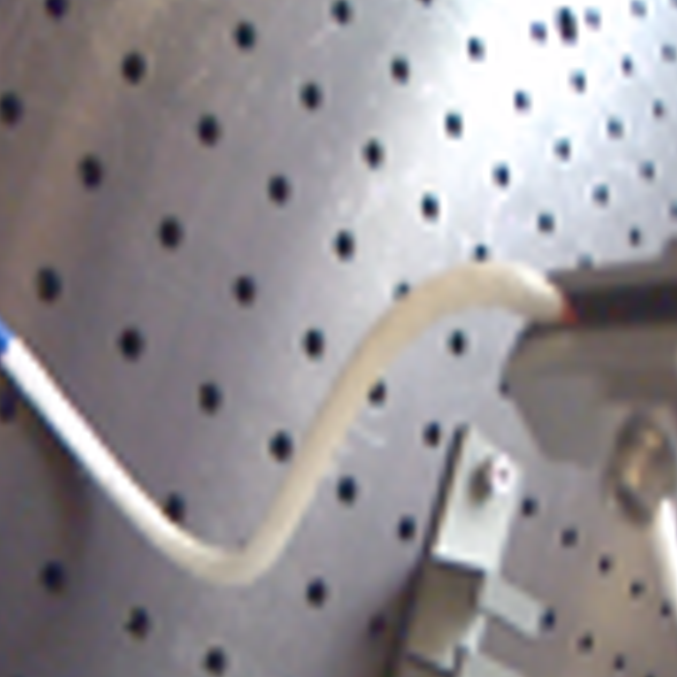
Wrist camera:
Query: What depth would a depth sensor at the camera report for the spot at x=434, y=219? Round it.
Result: 26 centimetres
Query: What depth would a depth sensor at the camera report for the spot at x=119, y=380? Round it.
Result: 20 centimetres
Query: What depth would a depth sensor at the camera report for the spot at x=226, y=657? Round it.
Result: 22 centimetres
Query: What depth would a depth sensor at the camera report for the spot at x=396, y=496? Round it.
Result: 25 centimetres
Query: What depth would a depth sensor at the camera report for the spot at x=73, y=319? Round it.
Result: 20 centimetres
